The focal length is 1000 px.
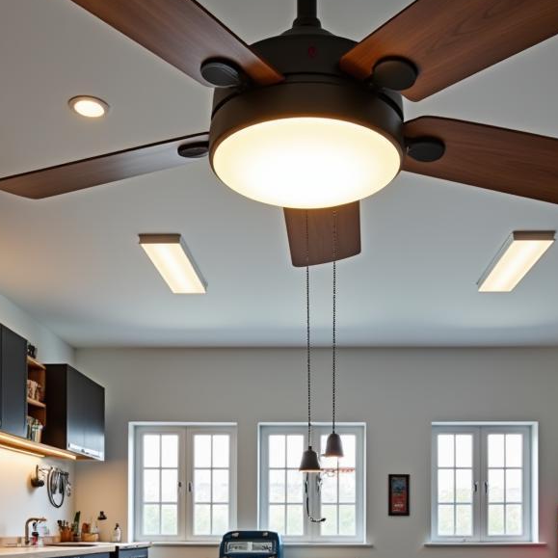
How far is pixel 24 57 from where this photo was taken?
386 cm

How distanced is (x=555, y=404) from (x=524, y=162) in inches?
301

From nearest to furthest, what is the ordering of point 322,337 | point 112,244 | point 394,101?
point 394,101
point 112,244
point 322,337

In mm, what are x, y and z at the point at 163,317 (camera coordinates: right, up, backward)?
(-1010, -338, -8764)

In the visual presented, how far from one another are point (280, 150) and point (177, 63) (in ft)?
1.01

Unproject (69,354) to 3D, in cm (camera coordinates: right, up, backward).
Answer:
(-212, -76, -1019)

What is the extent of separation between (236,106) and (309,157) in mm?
213

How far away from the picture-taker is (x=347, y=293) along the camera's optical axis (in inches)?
307

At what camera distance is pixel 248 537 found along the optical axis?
9420 millimetres

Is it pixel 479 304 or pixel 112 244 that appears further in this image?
pixel 479 304

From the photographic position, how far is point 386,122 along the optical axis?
2.31 meters

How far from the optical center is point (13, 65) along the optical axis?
3.92 m

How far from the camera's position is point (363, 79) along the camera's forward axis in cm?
228

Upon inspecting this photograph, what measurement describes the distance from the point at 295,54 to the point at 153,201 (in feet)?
11.1

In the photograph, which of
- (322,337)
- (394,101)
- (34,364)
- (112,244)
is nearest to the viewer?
(394,101)

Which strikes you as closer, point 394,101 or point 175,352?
point 394,101

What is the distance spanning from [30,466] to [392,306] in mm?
3332

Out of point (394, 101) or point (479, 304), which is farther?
point (479, 304)

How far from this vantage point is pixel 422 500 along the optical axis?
32.3 feet

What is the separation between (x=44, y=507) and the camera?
887cm

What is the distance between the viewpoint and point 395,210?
18.6 feet

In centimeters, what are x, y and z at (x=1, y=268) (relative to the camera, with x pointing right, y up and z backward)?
(-195, 7, -709)

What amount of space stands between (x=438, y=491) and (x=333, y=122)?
8218 millimetres
